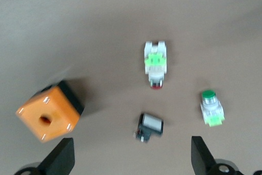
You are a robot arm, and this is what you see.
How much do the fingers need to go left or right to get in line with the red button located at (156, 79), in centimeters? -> Roughly 2.7cm right.
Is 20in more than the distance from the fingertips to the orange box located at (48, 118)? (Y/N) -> Y
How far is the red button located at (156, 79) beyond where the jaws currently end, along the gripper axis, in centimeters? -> 19.0cm forward.
